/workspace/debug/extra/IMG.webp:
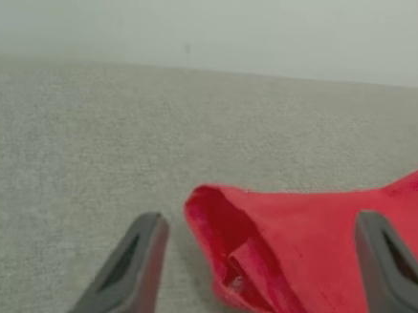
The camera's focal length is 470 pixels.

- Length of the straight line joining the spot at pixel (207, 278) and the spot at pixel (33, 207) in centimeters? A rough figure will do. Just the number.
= 8
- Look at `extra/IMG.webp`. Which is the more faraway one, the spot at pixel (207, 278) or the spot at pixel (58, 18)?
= spot at pixel (58, 18)
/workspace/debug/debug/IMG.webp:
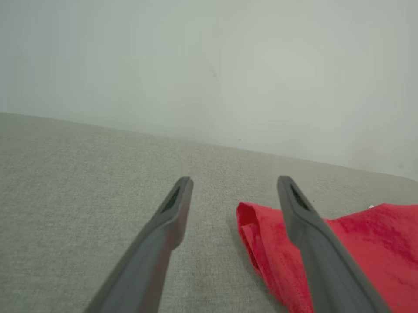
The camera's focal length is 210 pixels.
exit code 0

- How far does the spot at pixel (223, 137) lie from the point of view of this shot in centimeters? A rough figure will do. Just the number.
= 64
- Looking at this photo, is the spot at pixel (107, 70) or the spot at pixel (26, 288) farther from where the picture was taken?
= spot at pixel (107, 70)
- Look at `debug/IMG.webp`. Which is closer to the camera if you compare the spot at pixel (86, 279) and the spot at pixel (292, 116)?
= spot at pixel (86, 279)
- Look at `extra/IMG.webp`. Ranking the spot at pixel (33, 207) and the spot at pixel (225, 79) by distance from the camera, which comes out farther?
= spot at pixel (225, 79)
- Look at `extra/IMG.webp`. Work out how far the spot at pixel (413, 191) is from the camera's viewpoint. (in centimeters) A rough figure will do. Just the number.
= 22
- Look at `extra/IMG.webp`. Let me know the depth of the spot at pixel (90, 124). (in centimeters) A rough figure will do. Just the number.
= 26
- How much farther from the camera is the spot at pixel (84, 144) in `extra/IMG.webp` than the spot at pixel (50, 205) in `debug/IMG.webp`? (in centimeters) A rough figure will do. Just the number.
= 6
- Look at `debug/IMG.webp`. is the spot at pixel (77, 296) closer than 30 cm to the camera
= yes
